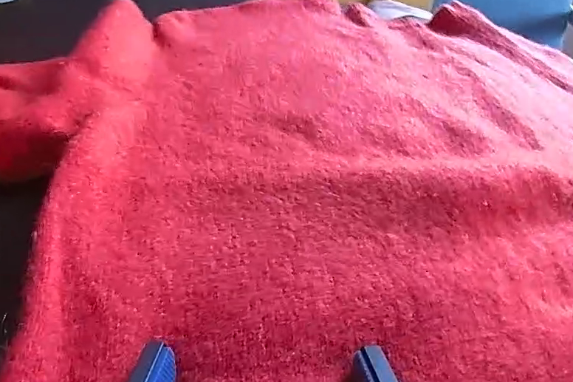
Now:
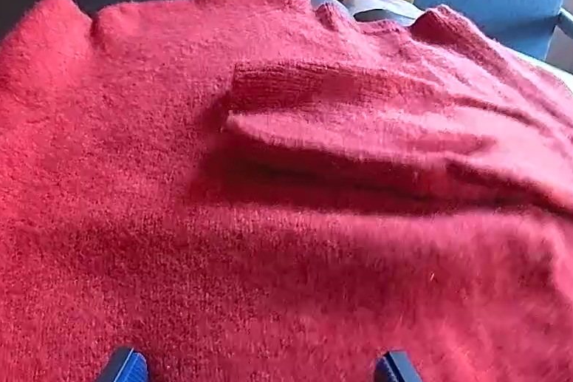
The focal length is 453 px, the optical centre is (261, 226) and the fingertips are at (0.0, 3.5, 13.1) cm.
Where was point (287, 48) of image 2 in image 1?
[329, 41]
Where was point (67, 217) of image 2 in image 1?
[175, 174]
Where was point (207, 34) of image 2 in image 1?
[258, 33]
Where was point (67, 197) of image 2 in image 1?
[171, 159]
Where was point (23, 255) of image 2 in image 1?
[139, 201]
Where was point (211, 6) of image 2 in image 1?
[254, 11]
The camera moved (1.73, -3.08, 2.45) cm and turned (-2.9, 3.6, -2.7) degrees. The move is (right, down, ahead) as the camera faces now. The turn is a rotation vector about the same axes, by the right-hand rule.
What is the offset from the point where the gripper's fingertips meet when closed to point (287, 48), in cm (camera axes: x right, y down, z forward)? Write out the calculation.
Match in image 1: (329, 41)
Lens distortion: too large to triangulate
Estimated depth ≈ 24.3 cm
Right of the camera ≈ 1.5 cm
Down from the camera ≈ -10.1 cm
From the fingertips = (right, down, depth) - fingertips = (1.5, -10.1, 24.3) - (0.0, 3.5, 13.1) = (1.5, -13.6, 11.2) cm
Would the fingertips close on that exact spot? no
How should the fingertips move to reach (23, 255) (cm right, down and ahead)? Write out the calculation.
Match in image 1: (139, 201)
Lens distortion: significant, but it mostly cancels in the depth
With the camera's turn undone = (139, 201) rotated by (2.9, -3.6, 2.7) degrees = (109, 171)
Disparity in x = 109 - 23 = 86 px
Pixels from centre = 109 - 261 = -152 px
Depth = (focal length · move right - pixels from centre · move ahead) / disparity = (453 · 1.73 - (-152) · 2.45) / 86 = (783.69 - (-372.4)) / 86 = 1156.09 / 86 = 13.4 cm
Right of the camera ≈ -7.8 cm
Down from the camera ≈ 1.0 cm
From the fingertips = (right, down, depth) - fingertips = (-7.8, 1.0, 13.4) - (0.0, 3.5, 13.1) = (-7.8, -2.5, 0.3) cm
Would the fingertips close on that exact spot? no
